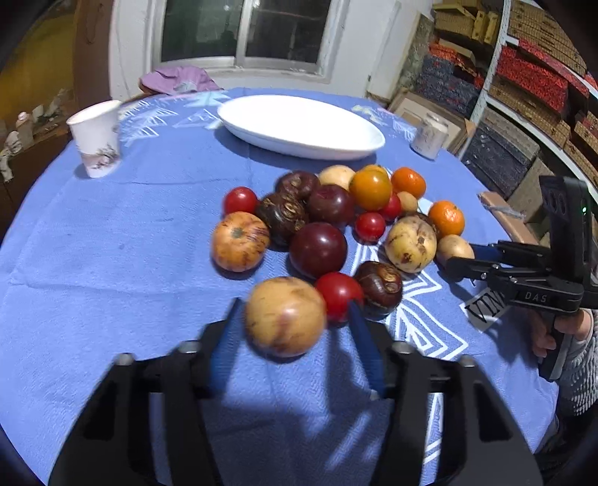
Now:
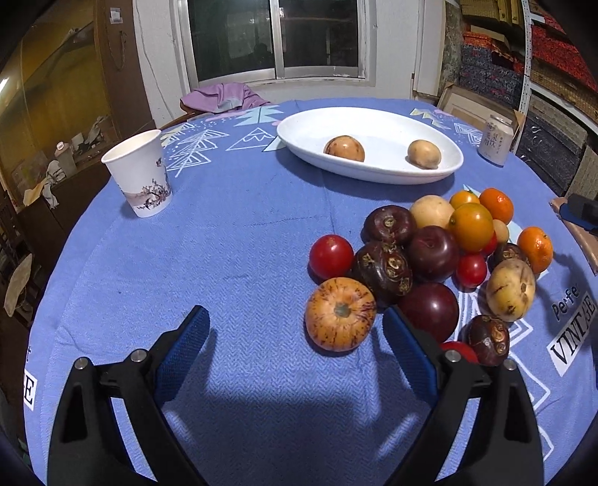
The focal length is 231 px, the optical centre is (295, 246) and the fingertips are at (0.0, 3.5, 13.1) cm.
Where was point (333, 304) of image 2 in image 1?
[230, 228]
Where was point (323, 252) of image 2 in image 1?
[233, 199]
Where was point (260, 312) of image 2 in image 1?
[179, 245]
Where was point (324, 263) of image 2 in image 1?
[233, 207]
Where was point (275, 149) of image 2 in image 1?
[215, 128]
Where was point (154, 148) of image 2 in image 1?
[113, 116]
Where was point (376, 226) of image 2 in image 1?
[283, 185]
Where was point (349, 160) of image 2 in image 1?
[271, 135]
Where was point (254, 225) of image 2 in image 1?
[185, 183]
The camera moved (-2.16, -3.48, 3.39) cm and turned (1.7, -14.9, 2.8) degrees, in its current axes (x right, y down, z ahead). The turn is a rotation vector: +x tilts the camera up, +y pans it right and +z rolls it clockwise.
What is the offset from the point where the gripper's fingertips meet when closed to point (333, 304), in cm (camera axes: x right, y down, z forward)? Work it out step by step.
Same point in image 1: (230, 228)
Lens distortion: small
Corrected for the turn = (230, 228) rotated by (-1.7, 14.9, -2.8) degrees = (291, 237)
Disparity in y = 237 - 304 = -67 px
Pixels from centre = 237 - 246 = -9 px
Depth = (focal length * move down - pixels from centre * move ahead) / disparity = (231 * (-3.48) - (-9) * 3.39) / (-67) = (-803.88 - (-30.51)) / (-67) = -773.37 / (-67) = 11.5 cm
Right of the camera = (x - centre x) * depth / focal length = (333 - 295) * 11.5 / 231 = 1.9 cm
Down from the camera = (y - centre y) * depth / focal length = (304 - 246) * 11.5 / 231 = 2.9 cm
From the fingertips = (right, down, depth) - fingertips = (1.9, 2.9, 11.5) - (0.0, 3.5, 13.1) = (1.9, -0.6, -1.6) cm
Between the fingers? yes
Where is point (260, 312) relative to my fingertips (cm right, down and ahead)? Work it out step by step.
Same point in image 1: (179, 245)
Lens distortion: small
Corrected for the turn = (179, 245) rotated by (-1.7, 14.9, -2.8) degrees = (247, 255)
Disparity in y = 255 - 312 = -57 px
Pixels from centre = 255 - 246 = 9 px
Depth = (focal length * move down - pixels from centre * move ahead) / disparity = (231 * (-3.48) - 9 * 3.39) / (-57) = (-803.88 - 30.51) / (-57) = -834.39 / (-57) = 14.6 cm
Right of the camera ~ -2.3 cm
Down from the camera ~ 4.3 cm
From the fingertips = (right, down, depth) - fingertips = (-2.3, 4.3, 14.6) - (0.0, 3.5, 13.1) = (-2.3, 0.8, 1.5) cm
Between the fingers? maybe
